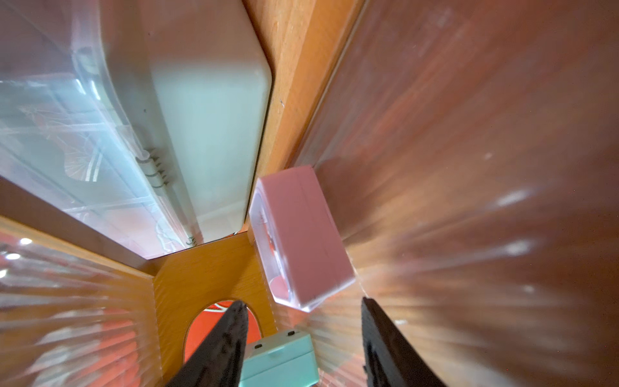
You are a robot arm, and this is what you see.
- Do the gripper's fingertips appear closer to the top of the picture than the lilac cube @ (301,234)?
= no
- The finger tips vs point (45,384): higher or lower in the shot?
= higher
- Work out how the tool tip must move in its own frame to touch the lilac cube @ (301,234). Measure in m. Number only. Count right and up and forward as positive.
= [-0.001, 0.026, 0.017]
